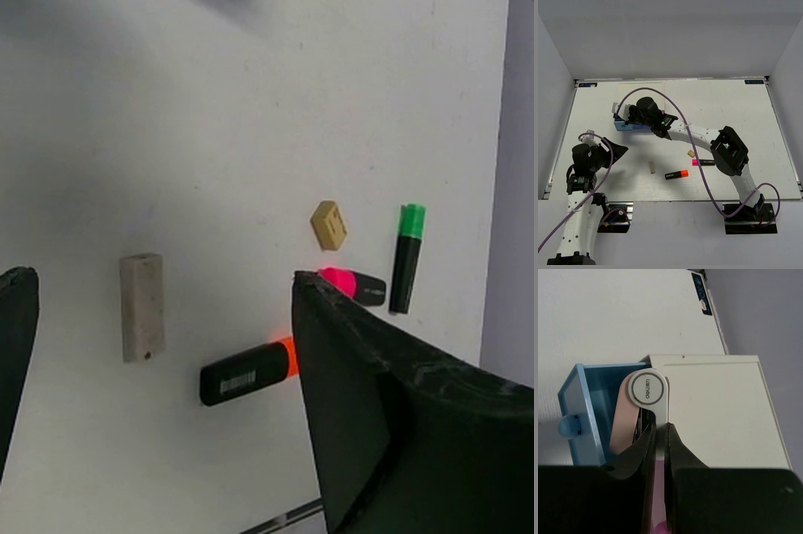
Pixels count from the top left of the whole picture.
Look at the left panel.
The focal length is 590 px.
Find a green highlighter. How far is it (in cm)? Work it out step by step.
Pixel: (407, 258)
Opposite edges: (400, 312), (414, 204)
Span in pixels = √((414 - 400)² + (312 - 204)²) = 109 px
Physical span ≈ 10.4 cm
Depth = focal length · physical span / span in pixels = 590 · 10.4 / 109 = 56.3 cm
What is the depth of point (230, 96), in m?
0.363
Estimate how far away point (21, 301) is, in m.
0.136
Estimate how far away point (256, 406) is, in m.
0.400
